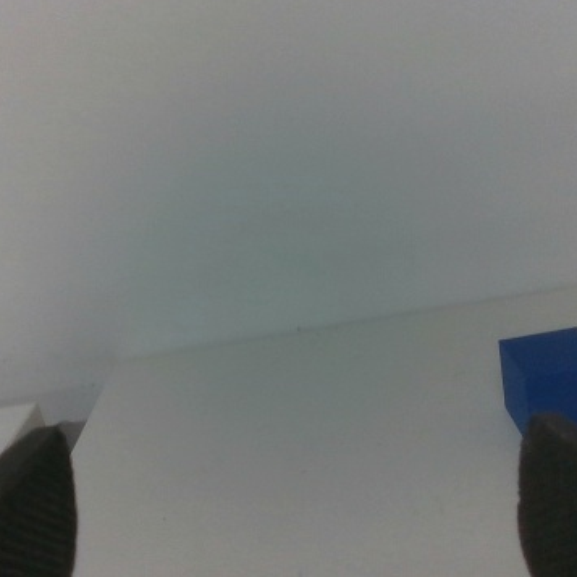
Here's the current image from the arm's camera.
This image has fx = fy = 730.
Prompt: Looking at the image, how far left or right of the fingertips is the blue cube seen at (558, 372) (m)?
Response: Should be 0.162 m right.

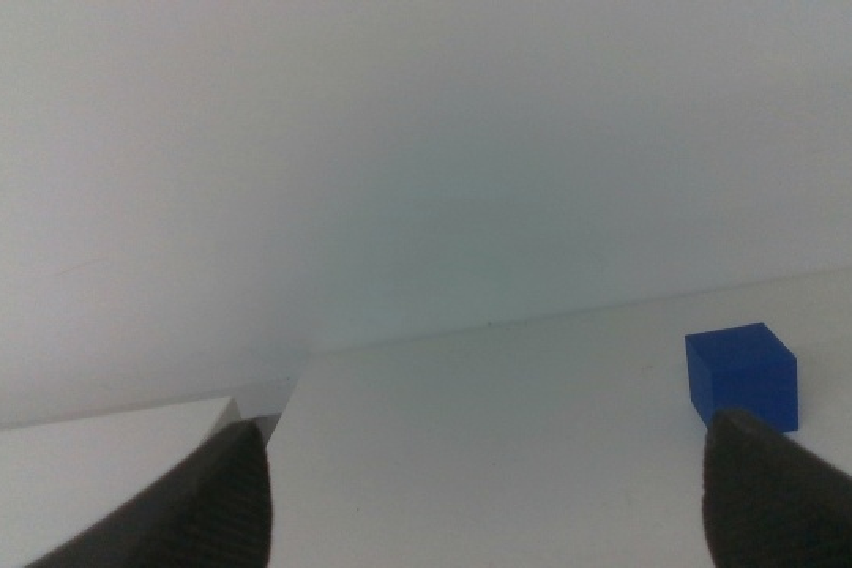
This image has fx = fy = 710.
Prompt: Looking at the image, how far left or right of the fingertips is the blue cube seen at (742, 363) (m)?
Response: Should be 0.163 m right.

